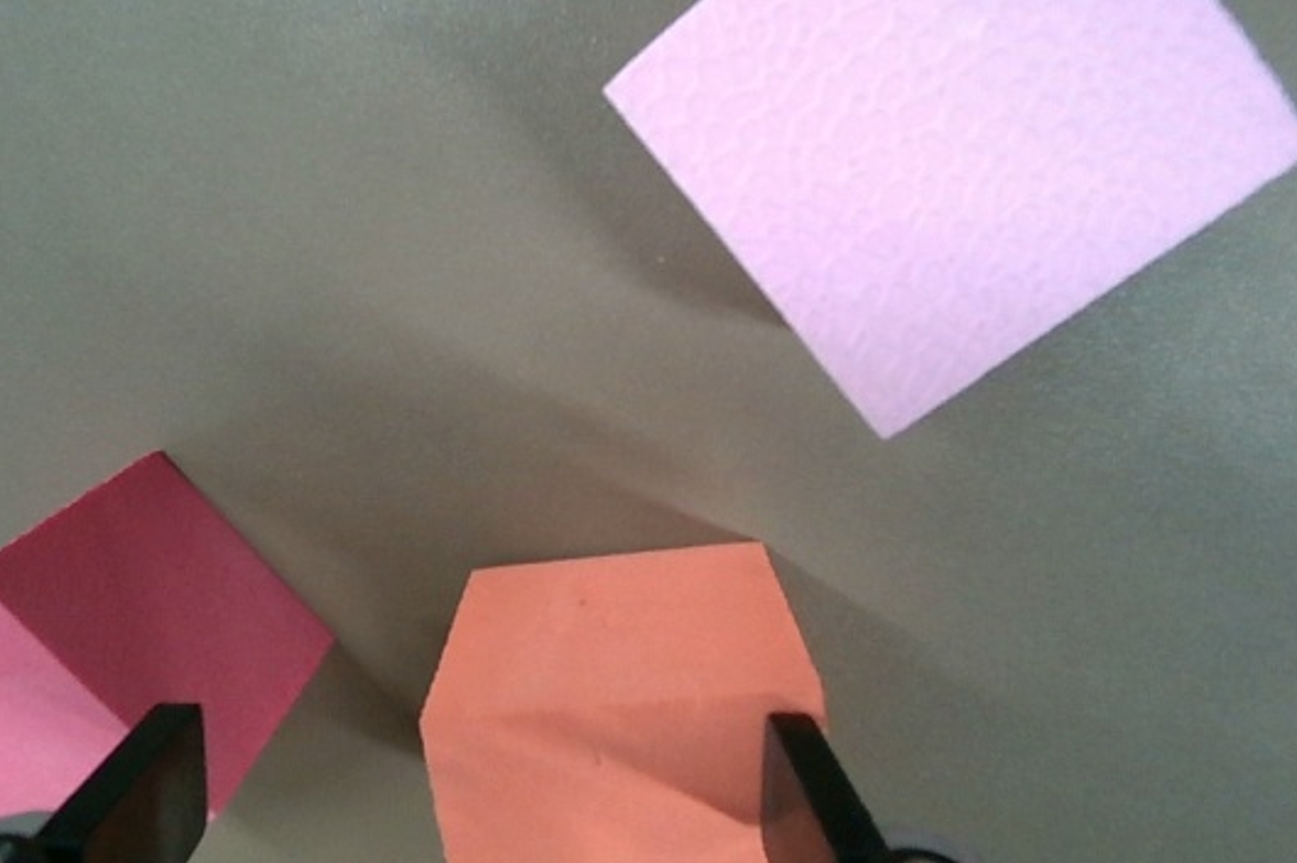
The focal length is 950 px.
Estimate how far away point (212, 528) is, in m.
0.21
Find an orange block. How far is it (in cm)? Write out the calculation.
Location: (604, 690)
Opposite edges: (433, 789), (760, 757)
Size in pixels = √((760 - 433)² + (789 - 757)²) = 329 px
True size ≈ 5.2 cm
Depth = focal length · true size / size in pixels = 950 · 5.2 / 329 = 15.0 cm
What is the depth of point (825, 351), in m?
0.12
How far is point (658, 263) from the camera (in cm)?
18.6
